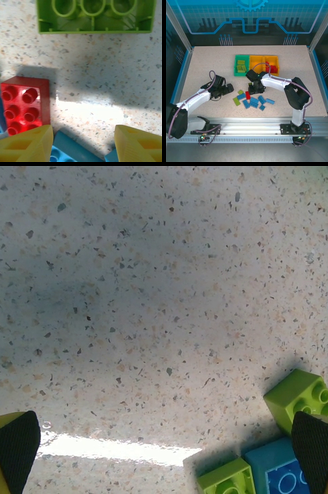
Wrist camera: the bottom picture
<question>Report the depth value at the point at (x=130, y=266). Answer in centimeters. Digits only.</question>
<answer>13.4</answer>
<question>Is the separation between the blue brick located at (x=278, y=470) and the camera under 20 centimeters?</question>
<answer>yes</answer>
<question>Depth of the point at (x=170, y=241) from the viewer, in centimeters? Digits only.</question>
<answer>13.9</answer>
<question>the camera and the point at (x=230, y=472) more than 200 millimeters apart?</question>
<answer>no</answer>
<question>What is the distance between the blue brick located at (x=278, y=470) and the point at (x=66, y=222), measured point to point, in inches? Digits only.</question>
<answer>6.9</answer>
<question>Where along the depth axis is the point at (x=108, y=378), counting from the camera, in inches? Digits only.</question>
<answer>5.3</answer>
